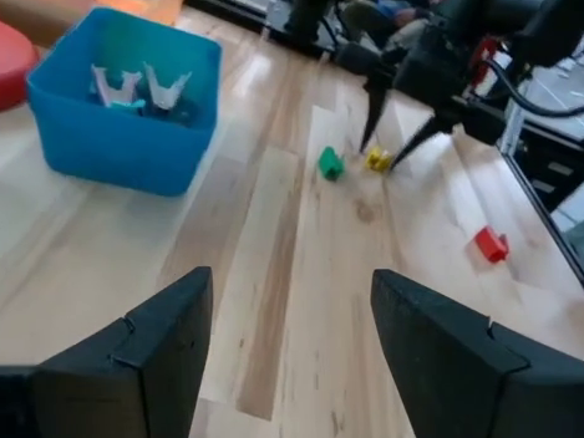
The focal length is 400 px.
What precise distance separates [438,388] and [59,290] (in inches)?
8.59

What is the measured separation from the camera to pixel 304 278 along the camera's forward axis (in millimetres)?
304

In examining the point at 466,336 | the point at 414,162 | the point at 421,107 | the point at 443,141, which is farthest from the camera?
the point at 421,107

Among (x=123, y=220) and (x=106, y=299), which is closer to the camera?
(x=106, y=299)

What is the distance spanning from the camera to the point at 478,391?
66 mm

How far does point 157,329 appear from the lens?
0.225ft

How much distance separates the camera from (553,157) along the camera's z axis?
799mm

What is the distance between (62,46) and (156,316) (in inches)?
11.77

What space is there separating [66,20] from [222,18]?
33.7 cm

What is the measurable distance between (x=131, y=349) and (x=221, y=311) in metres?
0.198

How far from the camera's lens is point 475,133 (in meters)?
0.426

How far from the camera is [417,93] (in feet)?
1.261

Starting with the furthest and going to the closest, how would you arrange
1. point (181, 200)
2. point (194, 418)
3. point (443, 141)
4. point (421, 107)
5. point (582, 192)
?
1. point (582, 192)
2. point (421, 107)
3. point (443, 141)
4. point (181, 200)
5. point (194, 418)

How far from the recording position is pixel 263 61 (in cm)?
59.6

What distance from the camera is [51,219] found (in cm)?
25.5

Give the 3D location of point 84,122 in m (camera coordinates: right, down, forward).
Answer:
(-0.137, -0.064, 0.255)

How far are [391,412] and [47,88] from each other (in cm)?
31.8

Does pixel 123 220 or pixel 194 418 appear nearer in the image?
pixel 194 418

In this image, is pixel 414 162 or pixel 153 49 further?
pixel 414 162

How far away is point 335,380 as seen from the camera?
25.0cm

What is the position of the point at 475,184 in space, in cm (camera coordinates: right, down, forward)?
(23.6, -4.4, 54.4)

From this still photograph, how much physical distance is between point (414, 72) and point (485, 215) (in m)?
0.206

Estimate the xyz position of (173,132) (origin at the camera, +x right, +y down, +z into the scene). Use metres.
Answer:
(-0.080, -0.058, 0.265)
